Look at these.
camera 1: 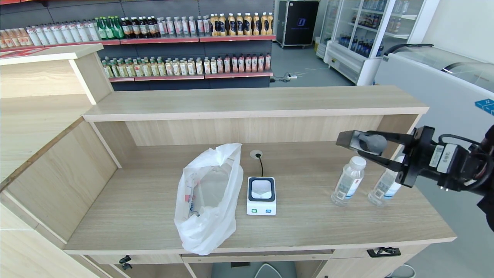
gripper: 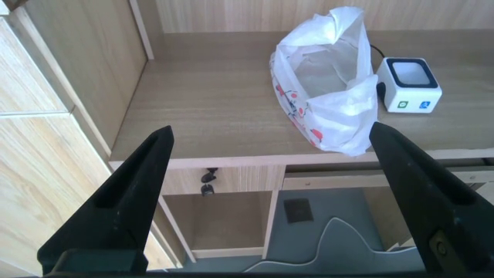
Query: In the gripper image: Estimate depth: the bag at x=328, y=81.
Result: I'd say 0.567 meters.
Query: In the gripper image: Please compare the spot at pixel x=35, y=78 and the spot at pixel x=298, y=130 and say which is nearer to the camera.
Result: Closer: the spot at pixel x=35, y=78
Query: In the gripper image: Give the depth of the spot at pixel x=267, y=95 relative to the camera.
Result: 0.535 meters or so.
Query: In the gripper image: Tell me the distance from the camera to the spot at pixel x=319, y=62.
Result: The camera is 0.600 meters from the spot at pixel x=319, y=62.
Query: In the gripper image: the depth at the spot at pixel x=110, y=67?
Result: 0.438 meters.
